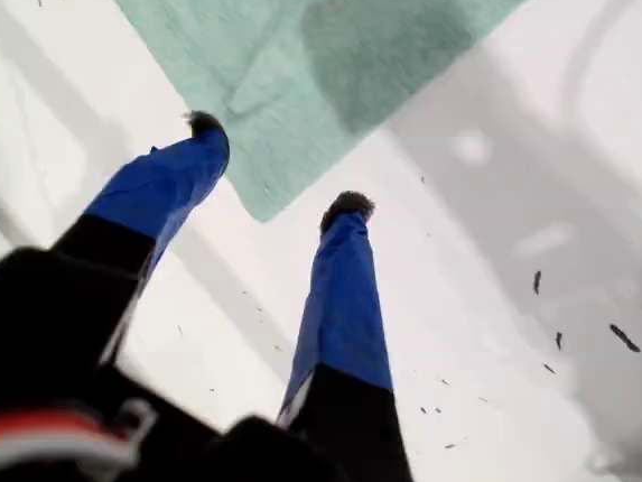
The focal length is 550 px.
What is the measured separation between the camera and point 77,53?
286mm

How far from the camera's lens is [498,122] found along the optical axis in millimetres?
200

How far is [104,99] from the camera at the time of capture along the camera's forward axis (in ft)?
0.965

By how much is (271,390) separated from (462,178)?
0.667 ft

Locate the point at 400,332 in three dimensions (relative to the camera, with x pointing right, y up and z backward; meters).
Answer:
(0.040, -0.046, -0.277)

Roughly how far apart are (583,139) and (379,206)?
8.6 centimetres

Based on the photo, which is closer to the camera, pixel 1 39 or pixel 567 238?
pixel 567 238

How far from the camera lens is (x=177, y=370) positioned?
39.9 centimetres

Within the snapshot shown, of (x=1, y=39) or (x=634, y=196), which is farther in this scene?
(x=1, y=39)

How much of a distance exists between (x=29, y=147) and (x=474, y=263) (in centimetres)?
28.0

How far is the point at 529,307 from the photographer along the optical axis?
0.764 ft

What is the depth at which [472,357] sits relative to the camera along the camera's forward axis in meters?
0.261

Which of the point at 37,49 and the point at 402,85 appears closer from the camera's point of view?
the point at 402,85

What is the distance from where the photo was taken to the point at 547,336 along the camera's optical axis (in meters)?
0.236

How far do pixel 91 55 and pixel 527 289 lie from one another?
0.784ft

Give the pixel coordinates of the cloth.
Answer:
[303, 66]

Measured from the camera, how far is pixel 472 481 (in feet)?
0.996

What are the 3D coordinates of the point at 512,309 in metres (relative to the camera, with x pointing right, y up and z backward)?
(0.083, -0.030, -0.237)
